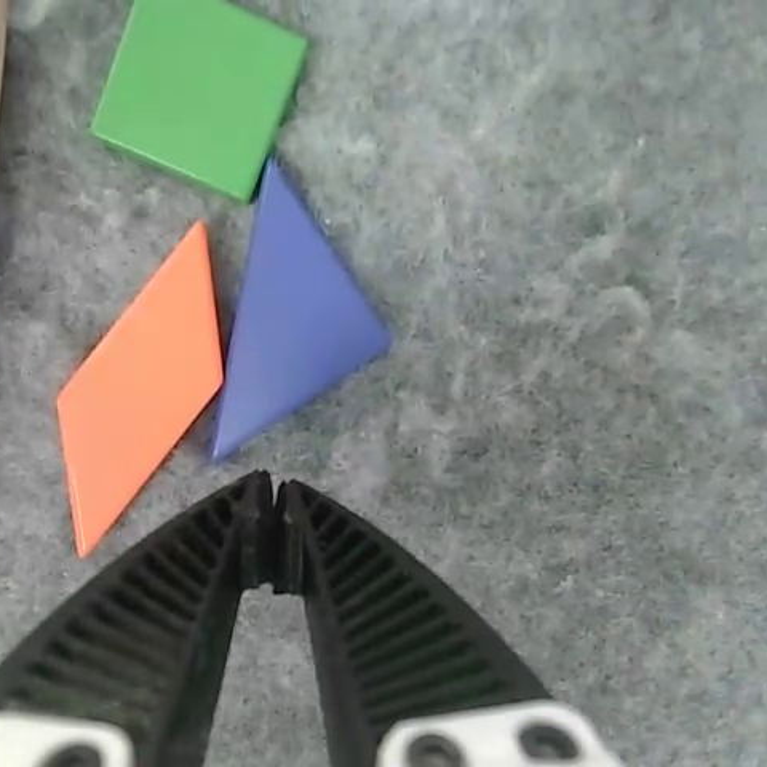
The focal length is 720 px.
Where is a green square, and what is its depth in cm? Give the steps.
Pixel: (203, 74)
Endpoints: (115, 53), (281, 120)
Span in pixels = √((281 − 115)² + (120 − 53)²) = 179 px
True span ≈ 3.7 cm
Depth = focal length × true span / span in pixels = 720 × 3.7 / 179 = 14.9 cm
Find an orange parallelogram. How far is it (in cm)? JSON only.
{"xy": [141, 392], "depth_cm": 15.7}
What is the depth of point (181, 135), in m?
0.154
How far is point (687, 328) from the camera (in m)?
0.173
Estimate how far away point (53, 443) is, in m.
0.164
